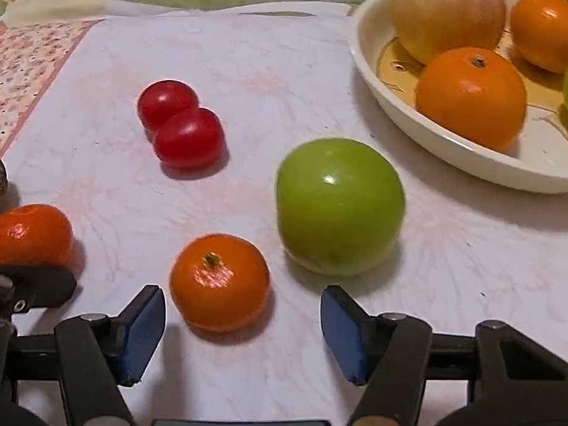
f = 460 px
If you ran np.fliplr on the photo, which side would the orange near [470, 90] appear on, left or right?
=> left
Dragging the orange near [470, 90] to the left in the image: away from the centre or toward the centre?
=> toward the centre
